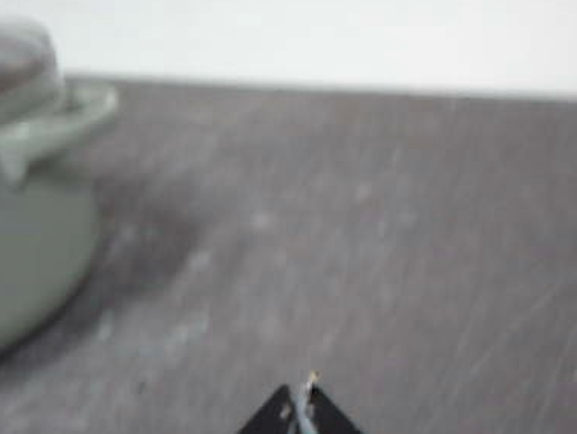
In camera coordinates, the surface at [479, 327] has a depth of 36.7 cm.
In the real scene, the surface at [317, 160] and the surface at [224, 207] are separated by 11.6 cm, point to point.
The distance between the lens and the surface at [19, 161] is 31.0 cm.
